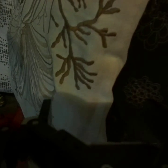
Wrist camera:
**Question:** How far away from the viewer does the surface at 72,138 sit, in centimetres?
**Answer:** Somewhere near 9.1 centimetres.

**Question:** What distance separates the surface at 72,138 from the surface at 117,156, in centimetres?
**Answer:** About 2.4 centimetres, straight-line.

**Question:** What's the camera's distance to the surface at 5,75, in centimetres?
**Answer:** That's 54.9 centimetres.

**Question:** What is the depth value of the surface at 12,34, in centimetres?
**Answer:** Looks like 34.4 centimetres.

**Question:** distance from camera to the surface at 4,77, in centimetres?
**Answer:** It's roughly 55.5 centimetres from the lens.

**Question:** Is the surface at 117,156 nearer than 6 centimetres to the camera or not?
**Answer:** No.

